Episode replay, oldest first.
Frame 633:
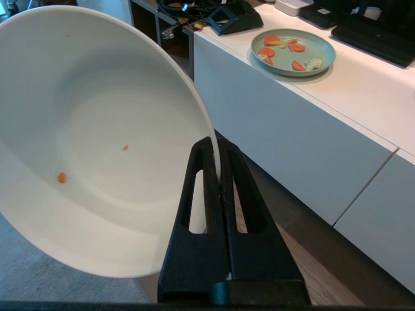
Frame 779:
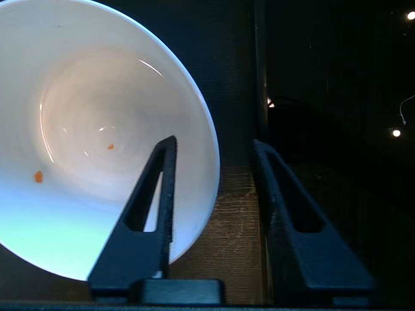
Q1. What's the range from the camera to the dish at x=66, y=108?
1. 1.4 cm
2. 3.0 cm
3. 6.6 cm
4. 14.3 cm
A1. 4. 14.3 cm

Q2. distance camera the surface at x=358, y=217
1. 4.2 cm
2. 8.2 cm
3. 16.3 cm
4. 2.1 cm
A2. 3. 16.3 cm

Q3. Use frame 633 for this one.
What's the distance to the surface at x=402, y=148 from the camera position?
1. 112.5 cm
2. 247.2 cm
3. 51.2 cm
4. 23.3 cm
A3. 3. 51.2 cm

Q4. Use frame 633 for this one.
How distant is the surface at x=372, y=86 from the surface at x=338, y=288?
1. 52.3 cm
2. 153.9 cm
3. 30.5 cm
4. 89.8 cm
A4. 1. 52.3 cm

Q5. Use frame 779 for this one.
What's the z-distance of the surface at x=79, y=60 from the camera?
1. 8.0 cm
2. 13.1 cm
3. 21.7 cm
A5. 2. 13.1 cm

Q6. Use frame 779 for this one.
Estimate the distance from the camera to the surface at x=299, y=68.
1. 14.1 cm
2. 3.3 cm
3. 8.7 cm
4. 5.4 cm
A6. 1. 14.1 cm

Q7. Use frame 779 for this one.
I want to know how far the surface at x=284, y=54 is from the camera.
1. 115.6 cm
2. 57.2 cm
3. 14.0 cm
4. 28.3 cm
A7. 3. 14.0 cm

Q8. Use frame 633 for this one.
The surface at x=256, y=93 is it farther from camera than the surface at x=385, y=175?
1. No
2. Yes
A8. 2. Yes

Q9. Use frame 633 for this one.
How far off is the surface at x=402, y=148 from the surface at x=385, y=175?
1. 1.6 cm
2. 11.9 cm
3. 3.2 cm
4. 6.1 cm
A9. 4. 6.1 cm

